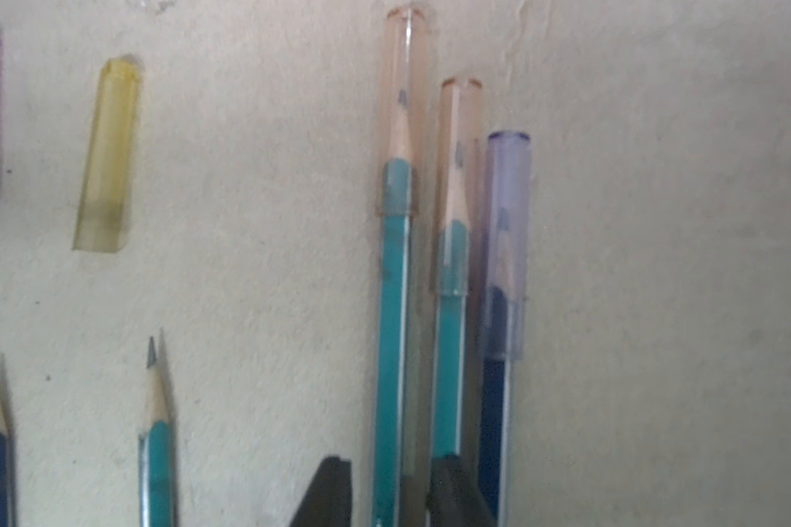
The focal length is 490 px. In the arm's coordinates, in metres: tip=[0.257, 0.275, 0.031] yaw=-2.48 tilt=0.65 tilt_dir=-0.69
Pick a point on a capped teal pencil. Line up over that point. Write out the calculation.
Capped teal pencil: pixel (391, 347)
Going straight down, the gripper lands at: (405, 468)
Gap right in the picture ≈ -0.004 m
Gap up in the picture ≈ 0.024 m
Picture right, in the arm's axes = (cos(yaw), sin(yaw)) = (cos(-2.48), sin(-2.48)) = (-0.789, -0.614)
Picture up, in the arm's axes = (-sin(yaw), cos(yaw)) = (0.614, -0.789)
Move = gap right · picture right + gap up · picture up = -0.004 · (-0.789, -0.614) + 0.024 · (0.614, -0.789) = (0.018, -0.016) m
Goal = tip + move = (0.257, 0.275) + (0.018, -0.016) = (0.275, 0.259) m
Length of the move = √(0.018² + (-0.016)²) = 0.024 m
Lined up to begin with (within 0.02 m)? 0.024 ≥ 0.02, so no
